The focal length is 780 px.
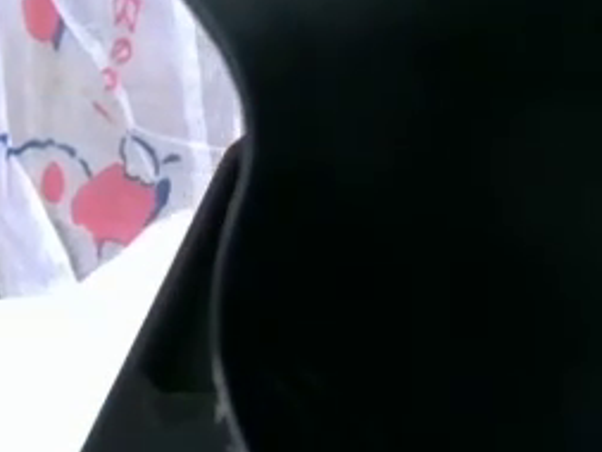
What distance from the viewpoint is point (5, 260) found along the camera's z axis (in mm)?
334

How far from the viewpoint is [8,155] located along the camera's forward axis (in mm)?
338

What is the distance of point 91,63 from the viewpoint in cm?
32.7

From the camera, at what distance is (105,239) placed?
0.326 metres

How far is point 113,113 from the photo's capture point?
322 mm

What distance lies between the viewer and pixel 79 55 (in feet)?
1.084

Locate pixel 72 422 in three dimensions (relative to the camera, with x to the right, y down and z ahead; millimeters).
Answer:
(-74, 63, 257)

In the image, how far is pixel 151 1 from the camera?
309 mm

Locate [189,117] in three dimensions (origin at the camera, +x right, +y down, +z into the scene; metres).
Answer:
(-0.043, -0.042, 0.299)

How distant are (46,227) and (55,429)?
0.350ft

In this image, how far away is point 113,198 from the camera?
1.062 ft

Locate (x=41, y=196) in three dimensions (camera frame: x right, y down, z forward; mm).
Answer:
(-113, -14, 342)

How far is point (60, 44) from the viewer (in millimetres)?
336
